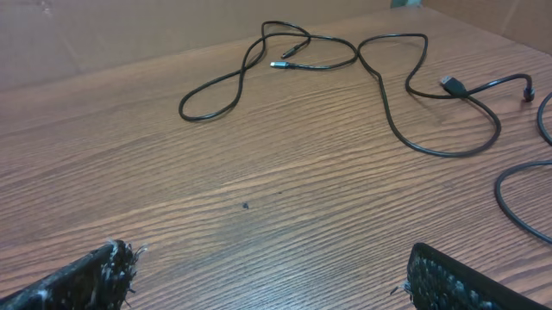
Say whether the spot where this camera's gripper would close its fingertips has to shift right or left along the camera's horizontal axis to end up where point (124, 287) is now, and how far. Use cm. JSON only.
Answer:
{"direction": "left", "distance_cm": 4.8}

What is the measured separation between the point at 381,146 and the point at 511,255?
146mm

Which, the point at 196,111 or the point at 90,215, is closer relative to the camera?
the point at 90,215

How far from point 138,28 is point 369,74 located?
0.421m

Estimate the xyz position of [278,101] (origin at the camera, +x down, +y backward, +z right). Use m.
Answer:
(-0.075, -0.399, 0.007)

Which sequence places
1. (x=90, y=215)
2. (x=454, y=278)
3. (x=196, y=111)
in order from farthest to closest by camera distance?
1. (x=196, y=111)
2. (x=90, y=215)
3. (x=454, y=278)

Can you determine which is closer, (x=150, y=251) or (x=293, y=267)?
(x=293, y=267)

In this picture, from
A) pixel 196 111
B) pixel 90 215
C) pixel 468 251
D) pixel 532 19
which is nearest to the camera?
pixel 468 251

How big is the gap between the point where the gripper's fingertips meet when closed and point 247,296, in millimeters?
141

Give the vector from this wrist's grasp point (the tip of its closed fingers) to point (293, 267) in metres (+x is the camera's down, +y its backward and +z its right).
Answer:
(0.057, -0.131, 0.016)

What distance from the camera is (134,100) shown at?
0.438 meters

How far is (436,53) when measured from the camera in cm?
46.2

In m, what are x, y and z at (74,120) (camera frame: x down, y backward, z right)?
(-0.049, -0.413, -0.296)

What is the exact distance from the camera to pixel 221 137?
0.352 metres

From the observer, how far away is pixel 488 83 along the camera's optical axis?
0.348m

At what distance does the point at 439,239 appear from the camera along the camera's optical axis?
0.231 m

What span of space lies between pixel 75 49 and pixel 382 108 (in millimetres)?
538

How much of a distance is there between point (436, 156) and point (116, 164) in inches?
14.32

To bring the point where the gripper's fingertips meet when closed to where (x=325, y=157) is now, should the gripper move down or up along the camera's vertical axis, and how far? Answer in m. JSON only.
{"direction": "up", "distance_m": 0.031}

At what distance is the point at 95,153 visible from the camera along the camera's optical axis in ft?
1.157

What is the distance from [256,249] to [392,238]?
0.115m

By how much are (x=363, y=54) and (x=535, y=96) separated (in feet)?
0.786

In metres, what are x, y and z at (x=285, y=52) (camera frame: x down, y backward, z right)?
(-0.181, -0.500, 0.022)

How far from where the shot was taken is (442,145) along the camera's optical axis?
0.308 m

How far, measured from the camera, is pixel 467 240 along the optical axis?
228mm

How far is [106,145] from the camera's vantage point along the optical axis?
14.25 inches

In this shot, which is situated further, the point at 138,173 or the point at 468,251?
the point at 138,173
